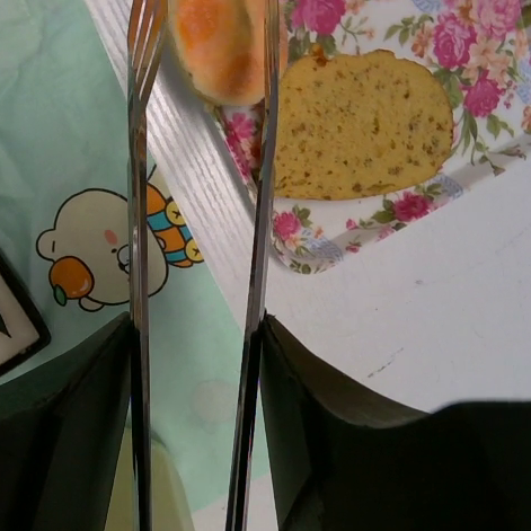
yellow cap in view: false
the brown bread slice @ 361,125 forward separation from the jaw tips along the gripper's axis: 13.1 cm
